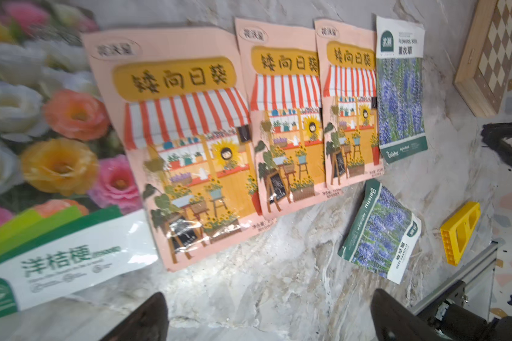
For the TCP to aim directly at the glossy flower packet @ <276, 48>, the required in-plane correction is 0 inches to the right and 4 inches up.
For the fingertips to be even with the glossy flower packet @ <276, 48>, the arm must advance 7 inches.
The left/right gap between the gripper fingers and the flower seed packet @ <386, 230> measures 7 inches to the right.
Projected onto the approach axis, the distance from the fingertips to the flower seed packet @ <386, 230> comes to 7 inches.
